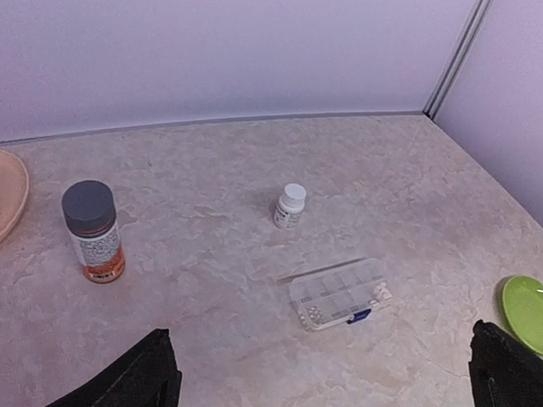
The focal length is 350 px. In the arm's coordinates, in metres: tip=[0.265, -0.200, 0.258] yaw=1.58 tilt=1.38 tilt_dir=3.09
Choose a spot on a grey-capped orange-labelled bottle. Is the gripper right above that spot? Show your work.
Grey-capped orange-labelled bottle: pixel (86, 201)
Going straight down, the gripper lands: below the image
Error right in the image ≈ -0.177 m
Error up in the image ≈ 0.159 m
Image right, in the arm's axes = (cos(yaw), sin(yaw)) = (cos(1.58), sin(1.58)) = (-0.009, 1.000)
Image up, in the arm's axes = (-sin(yaw), cos(yaw)) = (-1.000, -0.009)
Move = error right × image right + error up × image up = -0.177 × (-0.009, 1.000) + 0.159 × (-1.000, -0.009) = (-0.157, -0.178) m
Target = tip + move = (0.265, -0.200) + (-0.157, -0.178) = (0.108, -0.378) m
Distance to move = √((-0.157)² + (-0.178)²) = 0.237 m
Lined up (within 0.02 m)? 0.237 ≥ 0.02, so no
